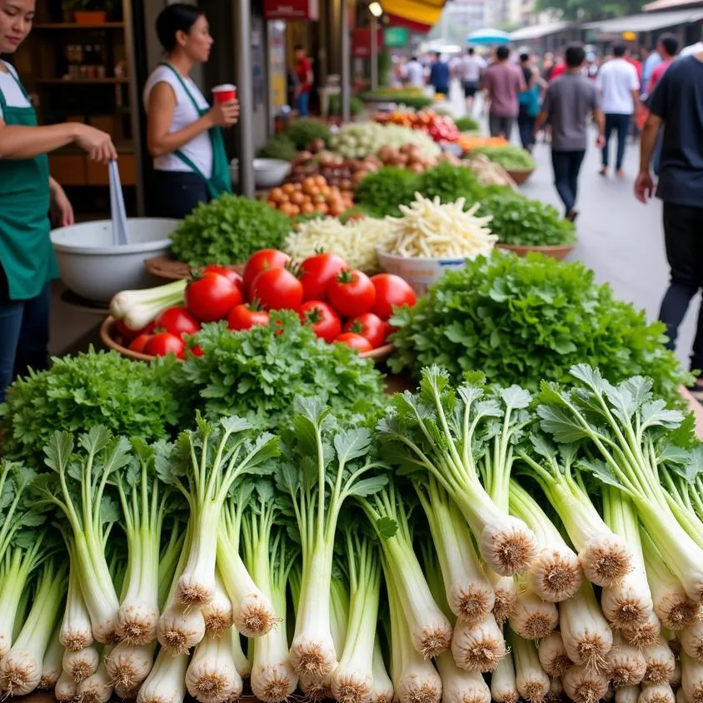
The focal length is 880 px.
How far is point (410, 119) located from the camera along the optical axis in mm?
12075

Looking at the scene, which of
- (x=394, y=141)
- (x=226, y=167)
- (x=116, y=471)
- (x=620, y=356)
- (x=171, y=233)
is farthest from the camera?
(x=394, y=141)

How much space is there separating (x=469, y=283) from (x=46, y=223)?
169 cm

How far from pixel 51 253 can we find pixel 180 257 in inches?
21.6

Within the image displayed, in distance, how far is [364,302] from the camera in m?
2.95

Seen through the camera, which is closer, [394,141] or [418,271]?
[418,271]

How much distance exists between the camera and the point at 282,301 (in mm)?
2860

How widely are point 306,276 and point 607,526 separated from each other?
1.76 metres

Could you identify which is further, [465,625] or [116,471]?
[116,471]

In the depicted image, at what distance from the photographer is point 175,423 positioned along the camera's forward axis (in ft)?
6.99

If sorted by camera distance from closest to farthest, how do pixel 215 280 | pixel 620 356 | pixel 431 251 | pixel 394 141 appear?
pixel 620 356, pixel 215 280, pixel 431 251, pixel 394 141

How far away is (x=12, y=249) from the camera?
10.4ft

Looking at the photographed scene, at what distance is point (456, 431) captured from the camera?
1.62 metres

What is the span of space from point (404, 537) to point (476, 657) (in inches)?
10.3

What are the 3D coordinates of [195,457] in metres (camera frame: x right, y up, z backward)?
(-0.29, -0.20, -1.63)

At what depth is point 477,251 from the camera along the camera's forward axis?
3432 mm

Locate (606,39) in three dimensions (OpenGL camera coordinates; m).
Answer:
(12.77, 15.61, -43.49)

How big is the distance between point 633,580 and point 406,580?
0.37 m

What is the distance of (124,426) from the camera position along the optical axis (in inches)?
79.8

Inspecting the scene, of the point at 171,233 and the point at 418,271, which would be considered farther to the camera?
the point at 171,233

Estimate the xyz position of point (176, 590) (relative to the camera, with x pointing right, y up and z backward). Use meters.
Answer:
(-0.28, -0.38, -1.40)

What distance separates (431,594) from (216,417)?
2.59ft

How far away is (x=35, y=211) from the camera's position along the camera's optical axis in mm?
3257
